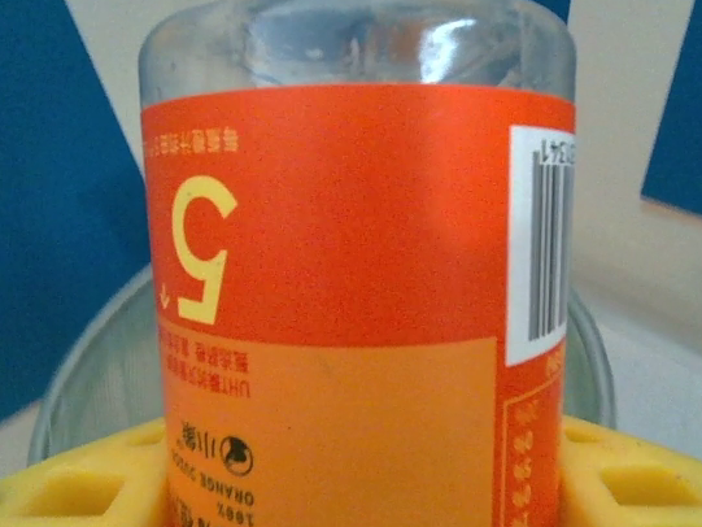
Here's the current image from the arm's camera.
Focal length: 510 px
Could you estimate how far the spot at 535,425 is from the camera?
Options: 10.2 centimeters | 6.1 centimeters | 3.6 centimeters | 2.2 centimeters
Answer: 6.1 centimeters
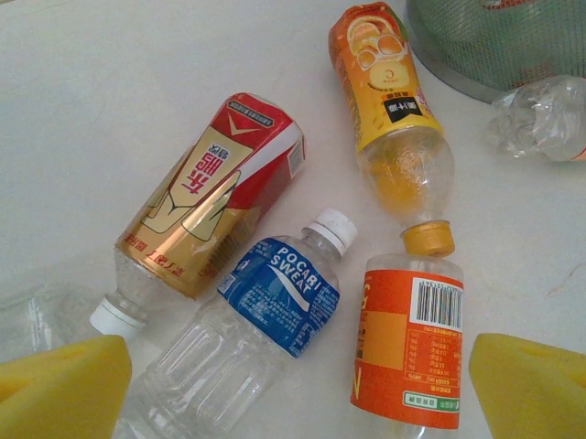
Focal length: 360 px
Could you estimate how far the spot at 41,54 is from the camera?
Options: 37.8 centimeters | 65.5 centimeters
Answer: 37.8 centimeters
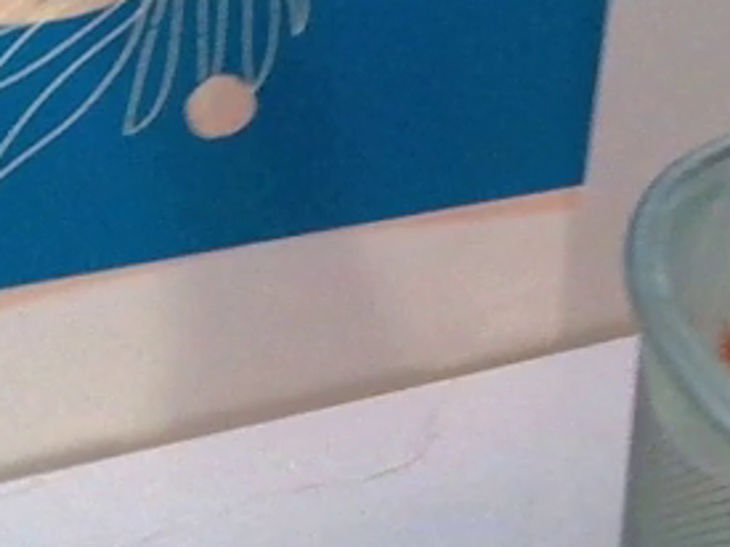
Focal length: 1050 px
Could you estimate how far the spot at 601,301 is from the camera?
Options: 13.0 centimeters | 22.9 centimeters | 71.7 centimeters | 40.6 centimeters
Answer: 71.7 centimeters
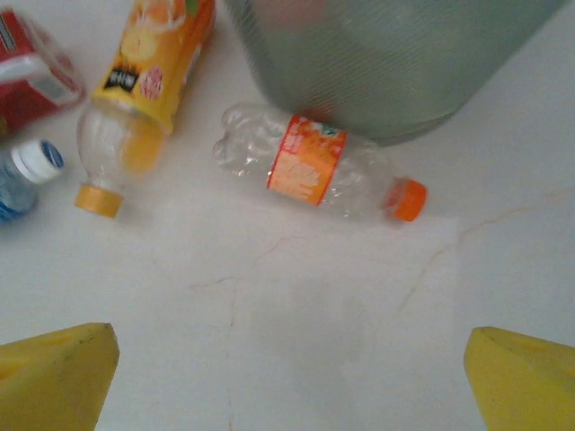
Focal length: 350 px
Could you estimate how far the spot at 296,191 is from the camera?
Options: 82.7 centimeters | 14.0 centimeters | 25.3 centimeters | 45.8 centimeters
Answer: 25.3 centimeters
